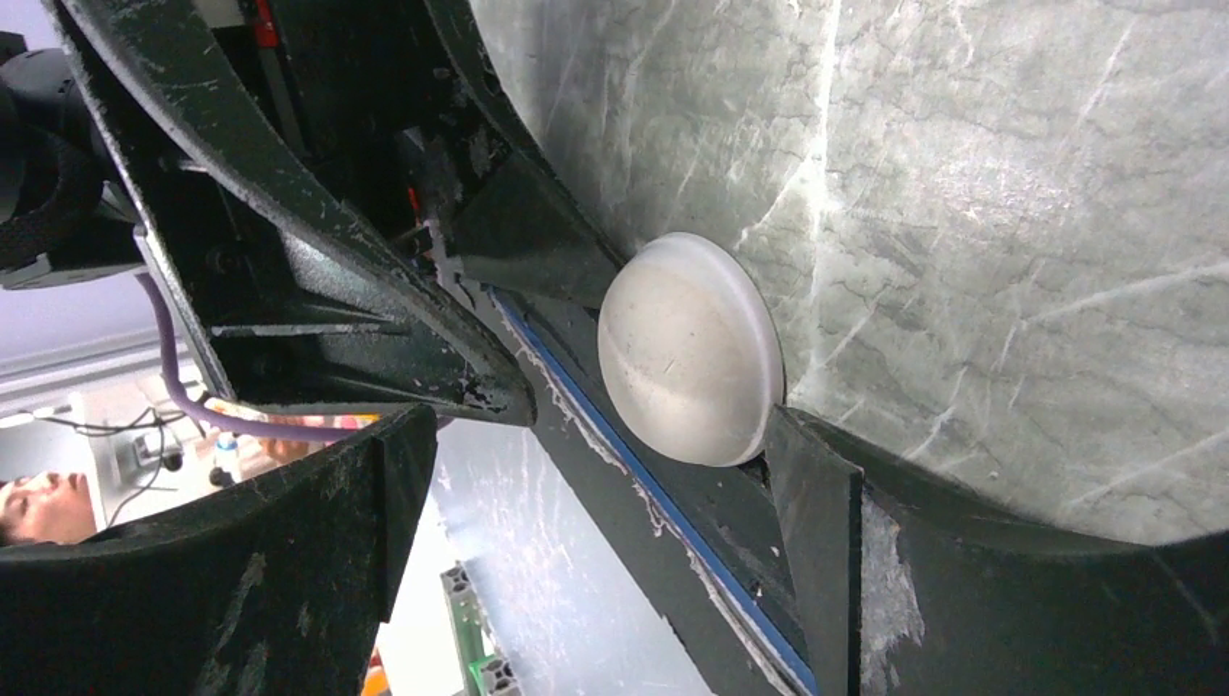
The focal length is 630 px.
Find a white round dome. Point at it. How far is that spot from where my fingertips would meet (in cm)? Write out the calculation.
Where the fingertips would meet: at (601, 424), depth ≈ 14.9 cm
White round dome: at (689, 348), depth ≈ 15.3 cm
Ahead = object depth − fingertip depth = 15.3 − 14.9 = 0.4 cm
Right of the fingertips ≈ 2.1 cm
Down from the fingertips ≈ -1.8 cm
Straight-line distance = √(ahead² + right² + down²) = √(0.4² + 2.1² + (-1.8)²) = 2.8 cm
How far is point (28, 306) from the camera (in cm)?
58.1
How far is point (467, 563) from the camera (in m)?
0.644
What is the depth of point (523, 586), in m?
0.440
